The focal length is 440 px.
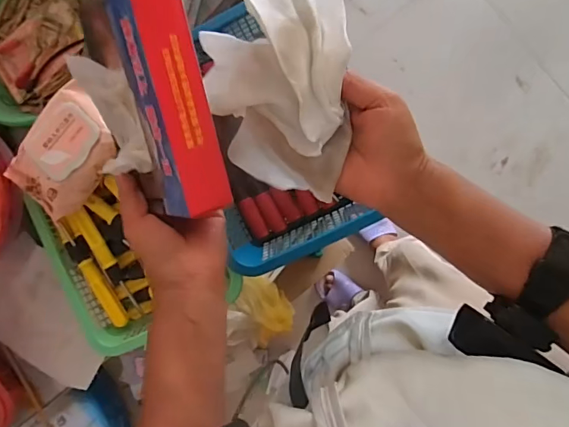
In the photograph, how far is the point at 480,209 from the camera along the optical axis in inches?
12.16

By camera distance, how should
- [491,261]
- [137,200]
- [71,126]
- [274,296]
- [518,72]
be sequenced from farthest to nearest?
[518,72] → [274,296] → [71,126] → [137,200] → [491,261]

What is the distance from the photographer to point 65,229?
0.543 meters

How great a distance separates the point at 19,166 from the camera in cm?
50.5

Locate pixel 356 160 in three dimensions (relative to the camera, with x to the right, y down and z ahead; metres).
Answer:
(0.054, -0.040, 0.337)

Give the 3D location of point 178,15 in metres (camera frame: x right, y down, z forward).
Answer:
(-0.077, -0.142, 0.310)

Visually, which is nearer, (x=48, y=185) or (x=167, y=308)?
(x=167, y=308)

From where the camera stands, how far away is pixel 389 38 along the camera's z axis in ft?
4.259

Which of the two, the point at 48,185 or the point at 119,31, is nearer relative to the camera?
the point at 119,31

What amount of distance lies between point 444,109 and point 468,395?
1.242 m

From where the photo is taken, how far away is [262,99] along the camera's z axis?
0.328 meters

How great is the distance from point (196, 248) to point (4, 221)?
0.311 meters

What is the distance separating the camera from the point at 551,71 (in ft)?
4.201

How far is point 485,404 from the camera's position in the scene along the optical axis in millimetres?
233

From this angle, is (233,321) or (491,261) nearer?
(491,261)

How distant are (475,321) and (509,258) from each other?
49 mm

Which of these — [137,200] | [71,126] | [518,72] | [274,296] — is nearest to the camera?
[137,200]

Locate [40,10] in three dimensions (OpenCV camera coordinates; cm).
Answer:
(-33.1, -27.5, 57.7)

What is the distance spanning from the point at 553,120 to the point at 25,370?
1359 mm

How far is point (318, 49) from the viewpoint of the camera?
0.320 m

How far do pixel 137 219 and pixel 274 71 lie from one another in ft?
0.533

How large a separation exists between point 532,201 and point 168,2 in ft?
4.103

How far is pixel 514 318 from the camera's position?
11.91 inches
